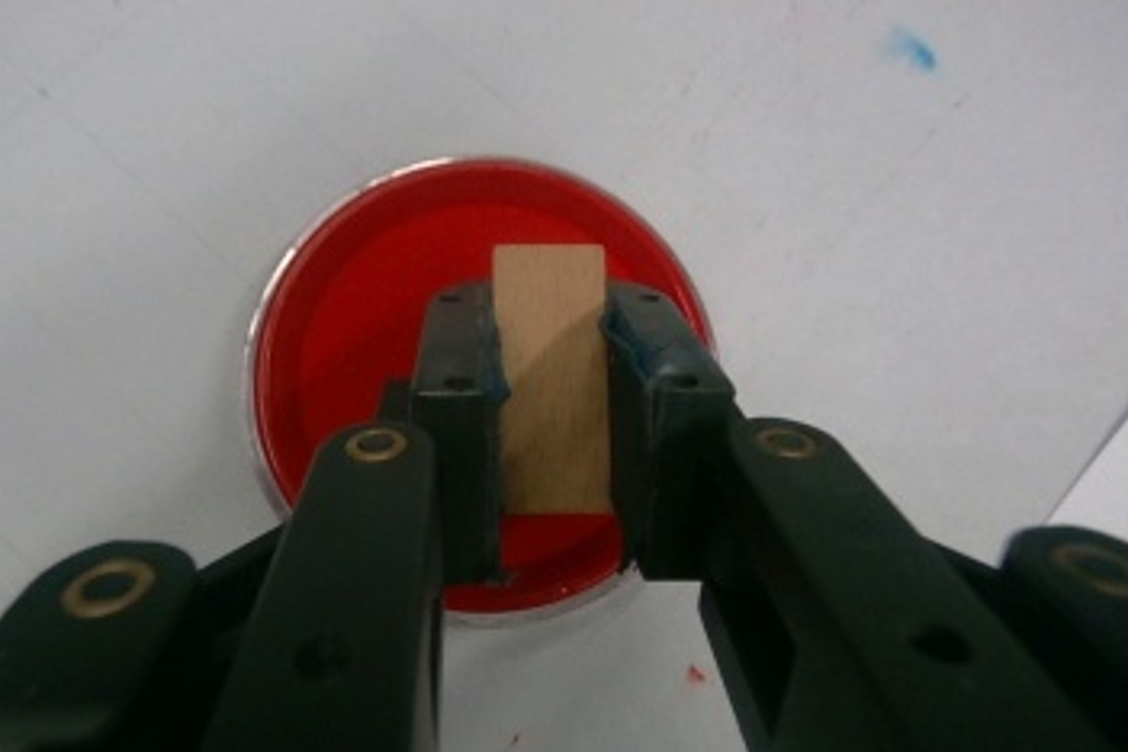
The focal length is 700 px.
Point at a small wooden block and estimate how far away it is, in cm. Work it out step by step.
Position in the image: (547, 277)
Edge pixels: (548, 244), (555, 511)
Apparent size = sqrt((555 - 548)^2 + (511 - 244)^2) = 267 px
Real size: about 3.8 cm
Distance from the camera = focal length * real size / apparent size = 700 * 3.8 / 267 = 10.0 cm
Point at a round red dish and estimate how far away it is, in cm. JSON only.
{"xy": [406, 242], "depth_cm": 11.9}
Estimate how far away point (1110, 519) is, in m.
0.137
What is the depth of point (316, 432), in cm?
11.2
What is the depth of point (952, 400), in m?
0.138
